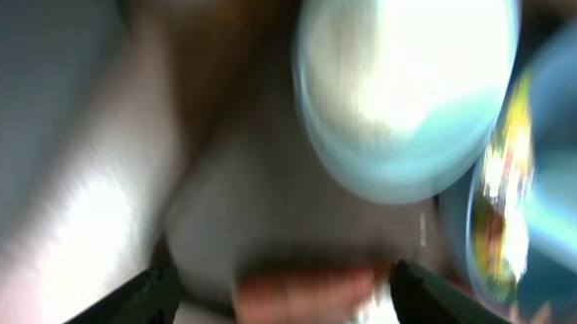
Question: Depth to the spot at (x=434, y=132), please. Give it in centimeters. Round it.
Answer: 19

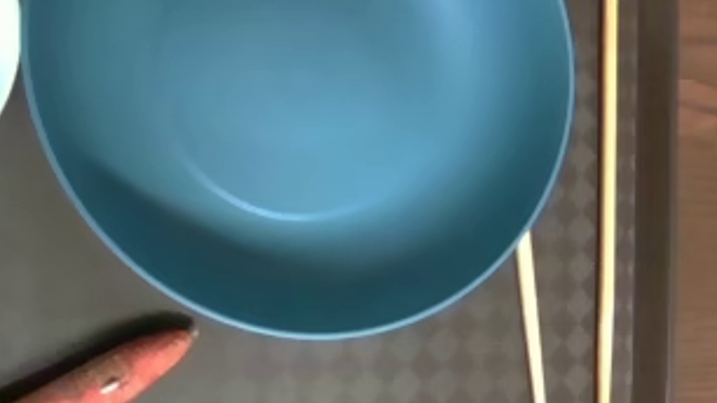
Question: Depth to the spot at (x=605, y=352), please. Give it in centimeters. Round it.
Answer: 35

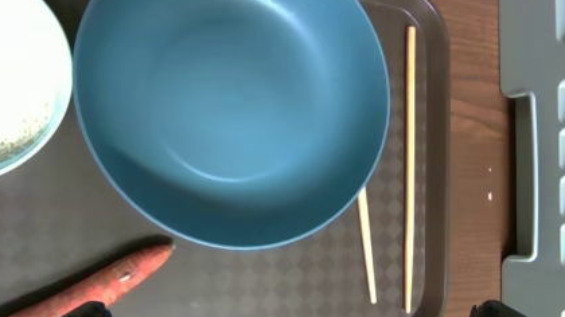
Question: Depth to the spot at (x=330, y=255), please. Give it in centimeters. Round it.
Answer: 33

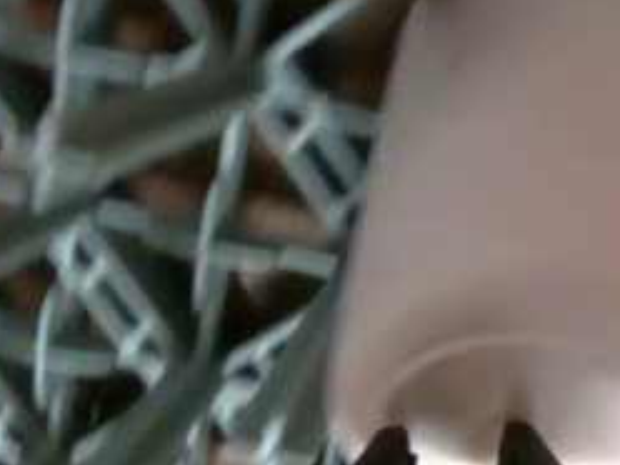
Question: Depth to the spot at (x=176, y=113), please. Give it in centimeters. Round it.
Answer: 15

